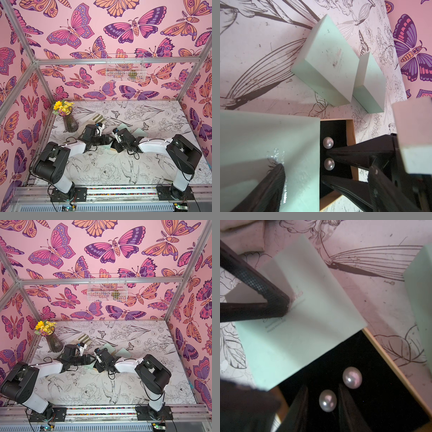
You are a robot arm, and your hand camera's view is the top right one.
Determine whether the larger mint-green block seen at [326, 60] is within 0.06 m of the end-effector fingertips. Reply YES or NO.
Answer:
NO
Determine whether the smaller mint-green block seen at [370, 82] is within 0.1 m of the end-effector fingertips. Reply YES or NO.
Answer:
NO
